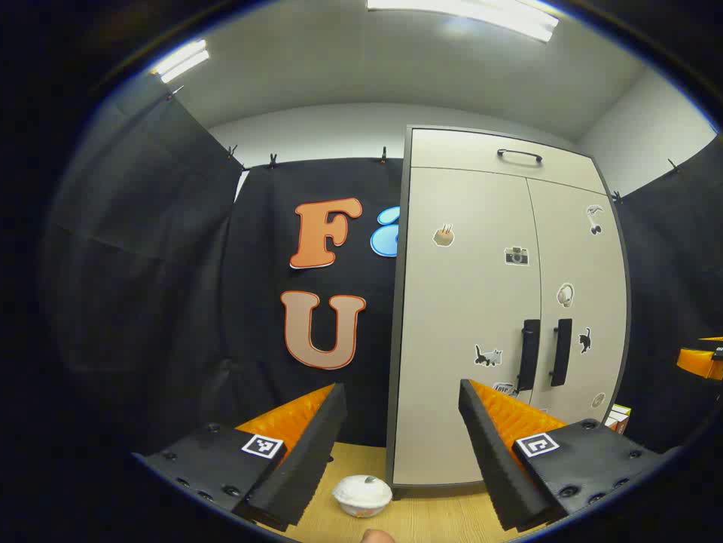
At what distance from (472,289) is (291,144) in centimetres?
194.9

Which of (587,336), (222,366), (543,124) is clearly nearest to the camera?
(587,336)

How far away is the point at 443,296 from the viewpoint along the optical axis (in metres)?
0.398

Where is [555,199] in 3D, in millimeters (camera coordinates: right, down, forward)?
(419, -188, 382)

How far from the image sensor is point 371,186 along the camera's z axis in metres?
0.980

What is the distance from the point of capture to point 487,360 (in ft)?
1.166

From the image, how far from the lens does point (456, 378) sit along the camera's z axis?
0.362 metres

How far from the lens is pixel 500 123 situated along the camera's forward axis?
1.586 meters

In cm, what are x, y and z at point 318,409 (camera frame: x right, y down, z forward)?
(-2.6, 8.4, 11.0)

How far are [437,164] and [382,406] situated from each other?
909 mm

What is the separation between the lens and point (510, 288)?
1.221 ft

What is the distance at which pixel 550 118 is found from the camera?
51.79 inches

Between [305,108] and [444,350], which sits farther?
[305,108]

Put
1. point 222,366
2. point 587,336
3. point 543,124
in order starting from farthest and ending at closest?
point 543,124
point 222,366
point 587,336

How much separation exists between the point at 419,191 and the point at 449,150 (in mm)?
163

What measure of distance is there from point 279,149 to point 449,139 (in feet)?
5.512

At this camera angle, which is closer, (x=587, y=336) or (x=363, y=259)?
(x=587, y=336)

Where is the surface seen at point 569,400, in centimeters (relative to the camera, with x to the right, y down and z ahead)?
(40.0, 30.0, 27.3)

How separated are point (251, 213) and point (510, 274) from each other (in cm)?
103.2

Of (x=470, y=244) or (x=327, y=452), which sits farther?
(x=470, y=244)

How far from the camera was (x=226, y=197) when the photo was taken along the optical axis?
3.038 ft

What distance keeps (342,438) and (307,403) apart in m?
0.958

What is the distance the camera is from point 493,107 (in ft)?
4.914
